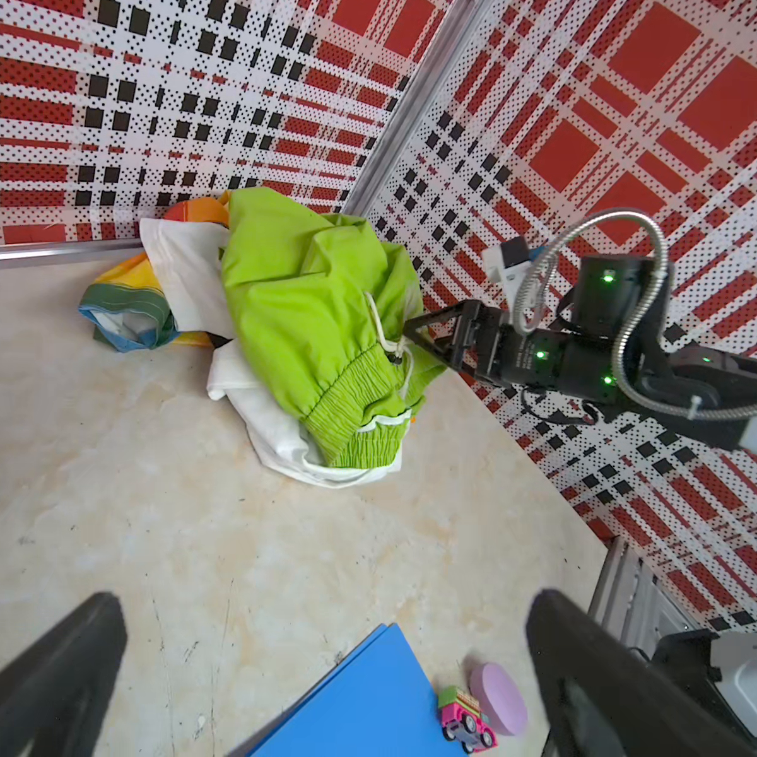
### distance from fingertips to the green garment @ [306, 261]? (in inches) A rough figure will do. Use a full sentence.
From the fingertips, the distance to the green garment comes to 15 inches.

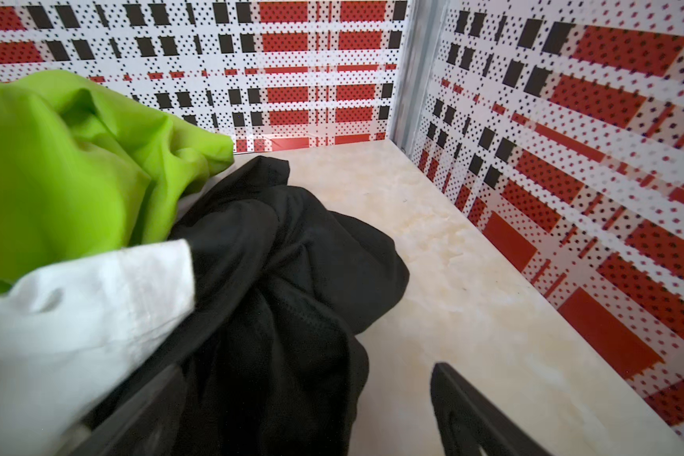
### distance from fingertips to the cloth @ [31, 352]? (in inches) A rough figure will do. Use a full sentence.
From the fingertips, the distance to the cloth @ [31, 352] comes to 4 inches.

